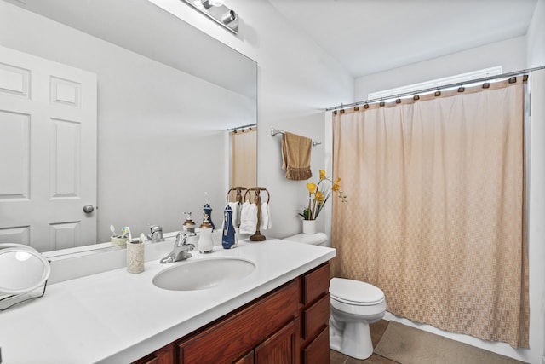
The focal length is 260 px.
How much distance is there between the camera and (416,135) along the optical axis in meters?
2.18

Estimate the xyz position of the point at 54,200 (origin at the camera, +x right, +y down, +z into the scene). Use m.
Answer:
(-0.77, 0.07, 0.94)

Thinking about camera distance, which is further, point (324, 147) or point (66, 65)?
point (324, 147)

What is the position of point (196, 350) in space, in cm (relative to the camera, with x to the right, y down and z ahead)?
(-21, 47, 74)

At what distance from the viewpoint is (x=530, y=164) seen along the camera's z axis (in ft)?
5.74

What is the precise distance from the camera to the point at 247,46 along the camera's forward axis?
5.64 feet

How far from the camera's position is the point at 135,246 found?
1.04m

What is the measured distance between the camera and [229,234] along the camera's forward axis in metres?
1.46

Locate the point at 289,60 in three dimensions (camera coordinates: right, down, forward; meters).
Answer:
(0.13, -0.96, 2.09)

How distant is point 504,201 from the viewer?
1.84 metres

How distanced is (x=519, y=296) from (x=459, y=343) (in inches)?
22.0

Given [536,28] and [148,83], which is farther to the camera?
[536,28]

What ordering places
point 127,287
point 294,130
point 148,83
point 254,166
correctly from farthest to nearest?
point 294,130 > point 254,166 > point 148,83 > point 127,287

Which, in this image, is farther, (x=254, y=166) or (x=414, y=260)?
(x=414, y=260)

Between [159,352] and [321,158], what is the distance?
2.15 metres

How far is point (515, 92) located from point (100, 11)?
2.47 meters

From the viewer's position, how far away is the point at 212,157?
1.50 meters

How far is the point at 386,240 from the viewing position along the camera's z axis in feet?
7.52

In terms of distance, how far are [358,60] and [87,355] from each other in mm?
3000

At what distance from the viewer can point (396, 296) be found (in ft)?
7.38

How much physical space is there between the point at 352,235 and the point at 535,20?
213 cm

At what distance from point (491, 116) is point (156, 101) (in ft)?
7.30

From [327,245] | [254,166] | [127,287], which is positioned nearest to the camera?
[127,287]
